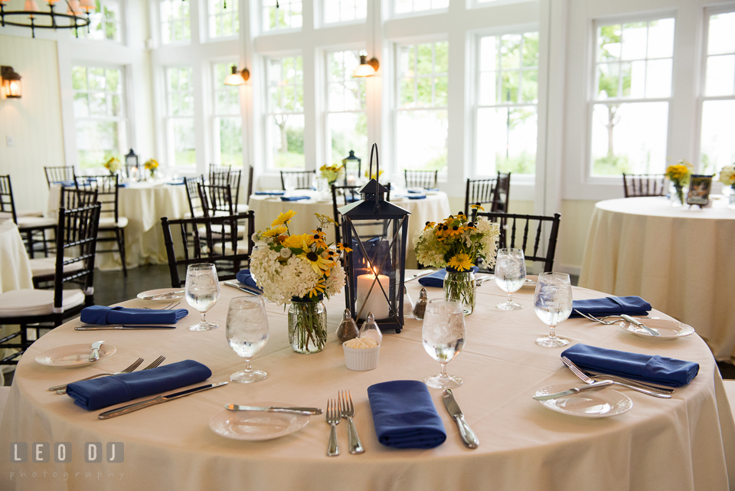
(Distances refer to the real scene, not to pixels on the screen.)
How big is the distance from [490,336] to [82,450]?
3.17 feet

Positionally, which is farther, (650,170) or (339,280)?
(650,170)

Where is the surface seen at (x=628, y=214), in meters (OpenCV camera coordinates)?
(1.64, -0.20, 3.52)

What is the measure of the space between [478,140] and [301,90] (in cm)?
263

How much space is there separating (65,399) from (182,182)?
5.88m

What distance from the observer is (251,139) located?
7.81 metres

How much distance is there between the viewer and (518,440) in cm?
95

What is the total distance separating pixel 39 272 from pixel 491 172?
4.63 m

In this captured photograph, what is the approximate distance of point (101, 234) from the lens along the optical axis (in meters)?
6.28

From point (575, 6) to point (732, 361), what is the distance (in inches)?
144

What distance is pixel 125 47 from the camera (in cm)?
843

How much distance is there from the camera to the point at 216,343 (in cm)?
146

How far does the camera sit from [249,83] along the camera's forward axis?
7.72 m

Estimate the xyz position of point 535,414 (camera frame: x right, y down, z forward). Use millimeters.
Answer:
(313, 314, 1047)

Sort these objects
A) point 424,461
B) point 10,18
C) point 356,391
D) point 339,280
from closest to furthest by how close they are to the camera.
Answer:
point 424,461 → point 356,391 → point 339,280 → point 10,18

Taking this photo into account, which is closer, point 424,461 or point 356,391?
point 424,461

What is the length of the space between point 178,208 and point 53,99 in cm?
295

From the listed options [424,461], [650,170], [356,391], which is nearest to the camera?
[424,461]

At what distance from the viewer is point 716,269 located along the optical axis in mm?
3279

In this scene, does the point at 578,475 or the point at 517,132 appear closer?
the point at 578,475

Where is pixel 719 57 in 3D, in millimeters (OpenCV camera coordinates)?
(3145, -1677, 5027)

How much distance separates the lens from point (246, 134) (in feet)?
25.7

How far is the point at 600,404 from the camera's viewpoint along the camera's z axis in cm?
107
